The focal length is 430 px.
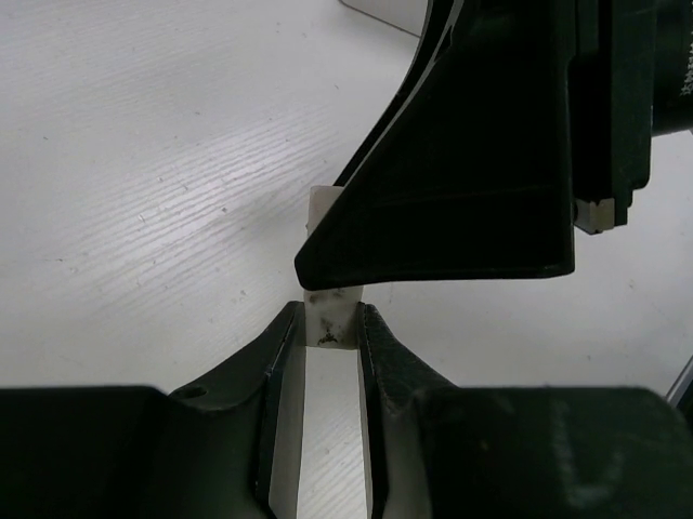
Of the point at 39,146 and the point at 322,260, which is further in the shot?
the point at 39,146

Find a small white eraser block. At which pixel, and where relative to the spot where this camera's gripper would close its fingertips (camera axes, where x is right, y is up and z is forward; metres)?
[330,321], offset (0.000, 0.000, -0.027)

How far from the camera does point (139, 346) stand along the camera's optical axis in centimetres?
21.6

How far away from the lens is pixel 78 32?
0.242 m

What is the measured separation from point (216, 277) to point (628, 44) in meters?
0.208

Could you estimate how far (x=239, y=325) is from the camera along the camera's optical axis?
0.780ft

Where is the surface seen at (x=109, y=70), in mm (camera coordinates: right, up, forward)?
(-139, 113, 244)

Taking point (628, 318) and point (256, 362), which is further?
point (628, 318)

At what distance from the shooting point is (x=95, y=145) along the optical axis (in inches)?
9.11

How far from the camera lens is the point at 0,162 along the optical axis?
21.3cm

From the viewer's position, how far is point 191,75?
0.860 feet

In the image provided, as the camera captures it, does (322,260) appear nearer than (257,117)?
Yes

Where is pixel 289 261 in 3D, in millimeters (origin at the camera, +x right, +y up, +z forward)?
(-36, 3, 258)

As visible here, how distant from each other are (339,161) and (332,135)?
0.77 inches

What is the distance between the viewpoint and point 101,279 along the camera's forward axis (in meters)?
0.217

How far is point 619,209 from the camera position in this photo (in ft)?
0.373

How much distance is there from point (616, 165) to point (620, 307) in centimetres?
30.5
